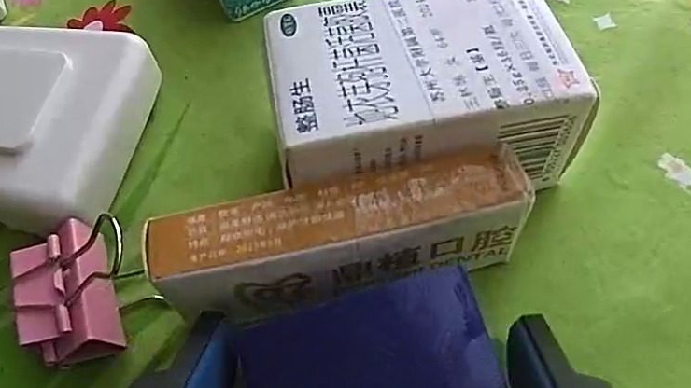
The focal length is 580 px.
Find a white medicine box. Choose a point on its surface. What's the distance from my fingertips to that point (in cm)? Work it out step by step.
Where the fingertips would meet: at (377, 330), depth ≈ 12.9 cm
White medicine box: at (413, 74), depth ≈ 11.7 cm
Ahead = object depth − fingertip depth = 11.7 − 12.9 = -1.2 cm
Right of the fingertips ≈ 0.7 cm
Down from the fingertips ≈ -5.7 cm
Distance = √(ahead² + right² + down²) = √((-1.2)² + 0.7² + (-5.7)²) = 5.9 cm
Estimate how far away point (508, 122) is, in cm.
11.6
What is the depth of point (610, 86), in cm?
16.6
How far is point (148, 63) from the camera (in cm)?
15.5
